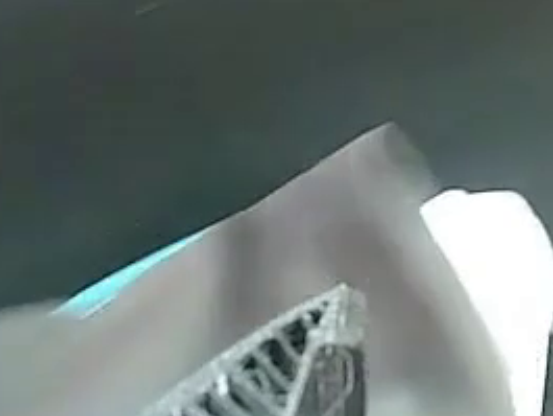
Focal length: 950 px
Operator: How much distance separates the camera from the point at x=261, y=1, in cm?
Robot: About 40.9 cm
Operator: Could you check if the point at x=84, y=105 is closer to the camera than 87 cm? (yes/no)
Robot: Yes
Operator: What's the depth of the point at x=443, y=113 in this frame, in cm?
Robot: About 38.4 cm
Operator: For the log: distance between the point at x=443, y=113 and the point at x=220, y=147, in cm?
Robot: About 9.2 cm
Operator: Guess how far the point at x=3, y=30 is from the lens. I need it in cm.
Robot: About 40.3 cm
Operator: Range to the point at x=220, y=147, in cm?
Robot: About 37.9 cm
